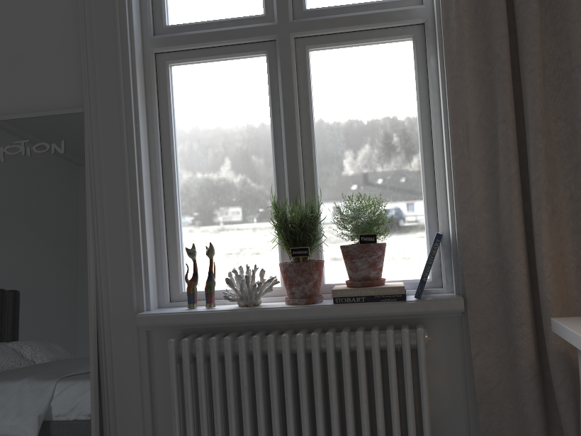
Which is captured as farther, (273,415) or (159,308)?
(159,308)

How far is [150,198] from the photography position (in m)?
2.28

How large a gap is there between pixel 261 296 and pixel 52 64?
1126 millimetres

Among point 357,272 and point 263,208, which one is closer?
point 357,272

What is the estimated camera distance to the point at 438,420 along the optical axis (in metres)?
2.03

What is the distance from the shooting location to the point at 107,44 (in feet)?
7.33

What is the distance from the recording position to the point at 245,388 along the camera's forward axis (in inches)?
79.3

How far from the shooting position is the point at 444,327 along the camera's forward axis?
6.68ft

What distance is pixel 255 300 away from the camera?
212 centimetres

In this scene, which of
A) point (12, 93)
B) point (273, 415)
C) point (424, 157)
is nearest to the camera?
point (273, 415)

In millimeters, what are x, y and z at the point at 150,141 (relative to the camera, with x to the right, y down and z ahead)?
(-506, -277, 2298)

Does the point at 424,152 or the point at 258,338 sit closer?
the point at 258,338

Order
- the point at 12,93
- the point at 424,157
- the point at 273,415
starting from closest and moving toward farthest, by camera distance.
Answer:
the point at 273,415 → the point at 424,157 → the point at 12,93

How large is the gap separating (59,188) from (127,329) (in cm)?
55

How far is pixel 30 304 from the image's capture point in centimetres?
222

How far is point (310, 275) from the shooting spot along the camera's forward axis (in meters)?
2.06

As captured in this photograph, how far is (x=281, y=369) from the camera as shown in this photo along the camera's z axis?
2088 millimetres

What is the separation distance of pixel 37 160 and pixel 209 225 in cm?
65

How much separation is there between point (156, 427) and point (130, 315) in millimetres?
404

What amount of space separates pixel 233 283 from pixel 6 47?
3.92ft

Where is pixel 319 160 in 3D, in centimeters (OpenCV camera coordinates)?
(11, -20, 224)

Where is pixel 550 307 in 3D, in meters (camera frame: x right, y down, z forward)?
(0.76, 0.26, 1.80)

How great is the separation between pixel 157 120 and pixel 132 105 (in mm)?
114
